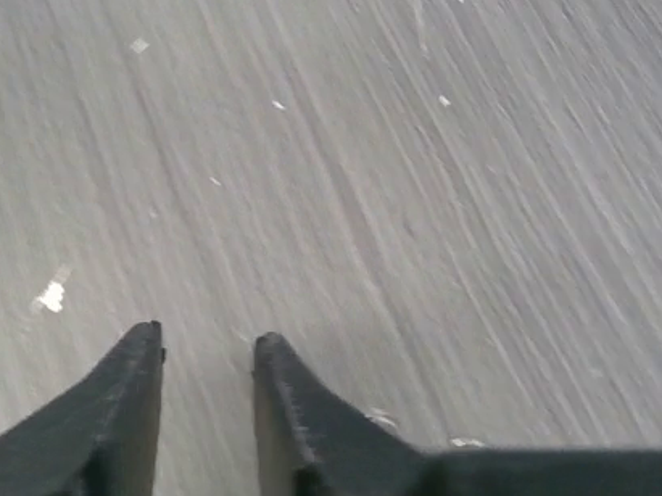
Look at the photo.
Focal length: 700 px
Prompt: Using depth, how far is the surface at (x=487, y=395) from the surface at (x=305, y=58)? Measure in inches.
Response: 6.5

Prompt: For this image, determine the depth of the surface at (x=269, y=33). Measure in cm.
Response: 32.1

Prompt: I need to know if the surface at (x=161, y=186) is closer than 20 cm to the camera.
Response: No

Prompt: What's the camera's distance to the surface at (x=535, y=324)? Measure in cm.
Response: 29.3

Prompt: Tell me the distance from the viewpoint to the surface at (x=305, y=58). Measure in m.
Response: 0.319

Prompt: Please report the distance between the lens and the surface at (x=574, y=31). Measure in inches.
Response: 13.4

